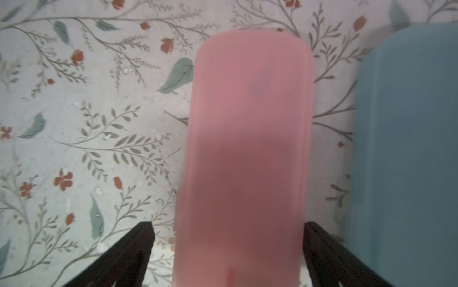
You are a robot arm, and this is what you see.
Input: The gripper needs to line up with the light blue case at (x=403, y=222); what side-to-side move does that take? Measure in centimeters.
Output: Right: 10.7 centimeters
